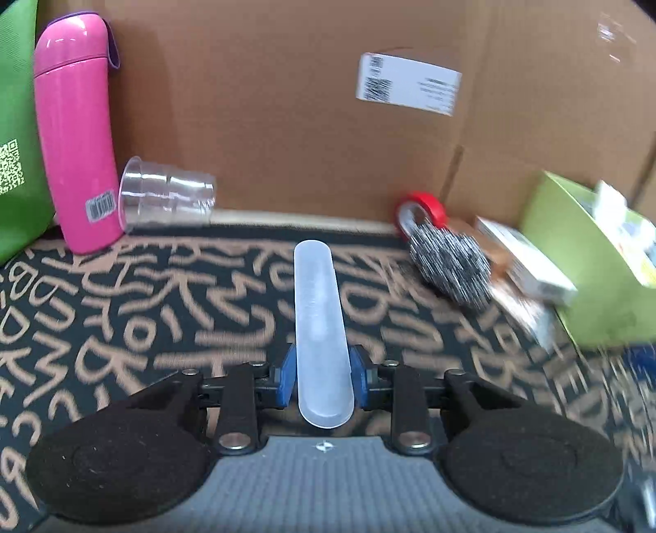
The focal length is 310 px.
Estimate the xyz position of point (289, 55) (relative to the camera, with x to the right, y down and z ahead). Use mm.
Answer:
(-26, -164, 181)

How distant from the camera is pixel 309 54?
18.1 centimetres

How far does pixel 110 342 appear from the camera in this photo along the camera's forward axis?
15.1cm

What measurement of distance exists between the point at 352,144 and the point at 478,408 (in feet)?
0.72

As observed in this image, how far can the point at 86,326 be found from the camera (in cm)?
15.5

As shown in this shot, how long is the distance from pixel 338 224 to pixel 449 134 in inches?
5.11

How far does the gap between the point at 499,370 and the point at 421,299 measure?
0.08 m

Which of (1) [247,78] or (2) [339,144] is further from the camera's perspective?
(2) [339,144]

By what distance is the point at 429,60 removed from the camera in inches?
7.14

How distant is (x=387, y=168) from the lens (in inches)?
9.80

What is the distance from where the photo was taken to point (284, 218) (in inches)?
10.59

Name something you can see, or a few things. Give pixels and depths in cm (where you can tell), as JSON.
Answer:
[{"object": "translucent case", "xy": [318, 320], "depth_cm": 15.7}, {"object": "clear cup", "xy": [164, 193]}, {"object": "patterned mat", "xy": [164, 308], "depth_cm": 17.8}]

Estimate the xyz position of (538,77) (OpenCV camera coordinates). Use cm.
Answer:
(19.1, -17.9, 17.7)

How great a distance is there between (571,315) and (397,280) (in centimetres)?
16.9

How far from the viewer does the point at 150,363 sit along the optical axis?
14.9cm

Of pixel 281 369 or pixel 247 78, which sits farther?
pixel 247 78

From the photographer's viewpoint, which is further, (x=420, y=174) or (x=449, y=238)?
(x=420, y=174)

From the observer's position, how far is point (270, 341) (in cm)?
17.4
